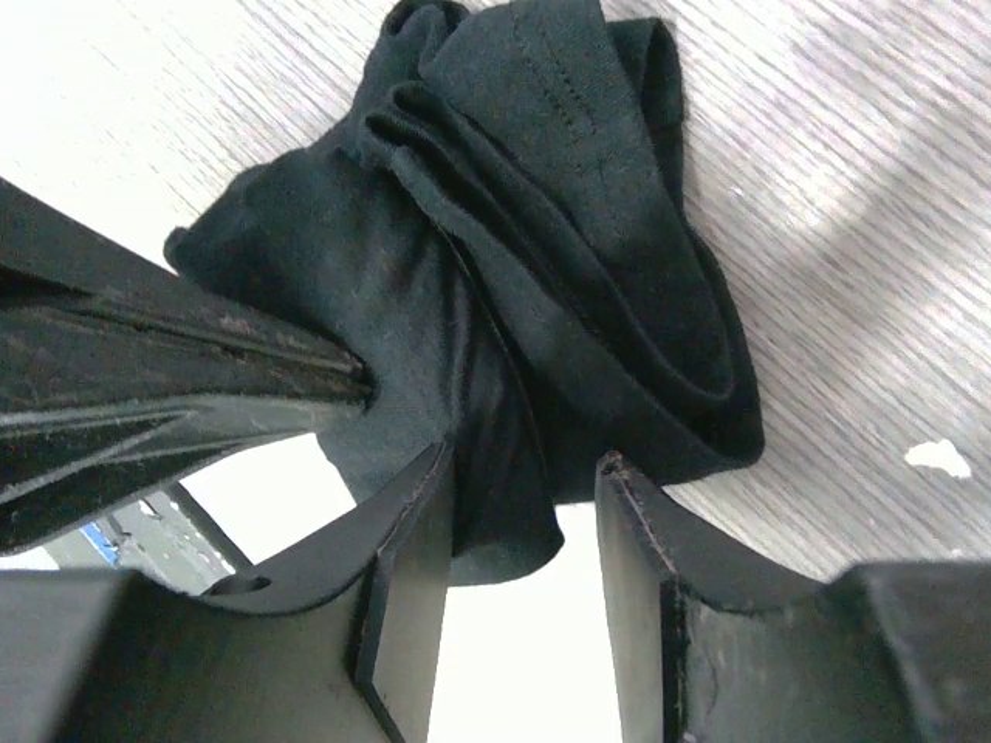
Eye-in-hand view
Prompt: How far to the side of the end effector does the dark cloth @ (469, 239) lie?
Response: 0.010 m left

Prompt: Tool tip moves 0.0079 m along its heading. Still short of the dark cloth afterwards? Return a boolean.
Response: true

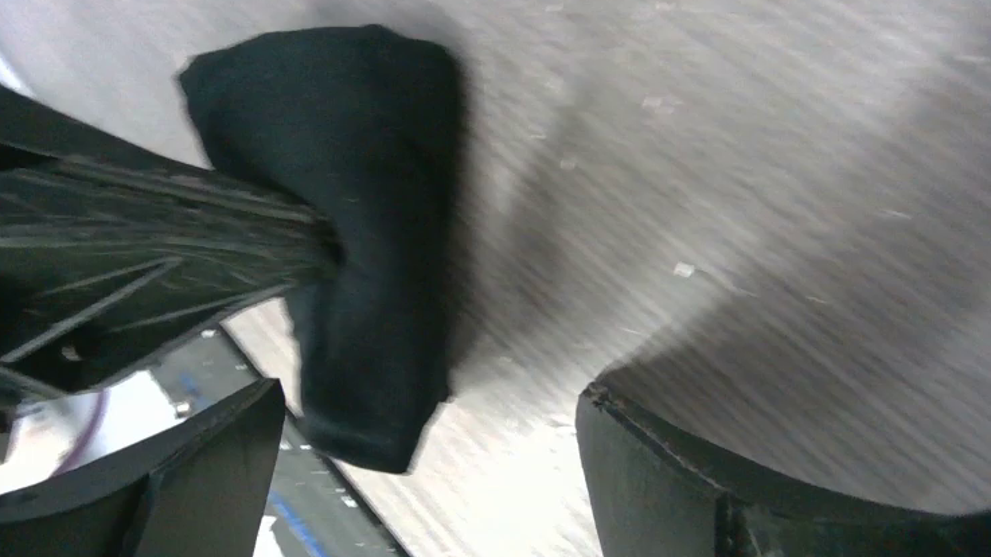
Prompt: How far to the side of the end effector does the dark cloth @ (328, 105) lie?
Response: 0.022 m left

Prompt: Tool tip moves 0.08 m along its heading. Still short of the dark cloth afterwards? Return a boolean.
Response: false

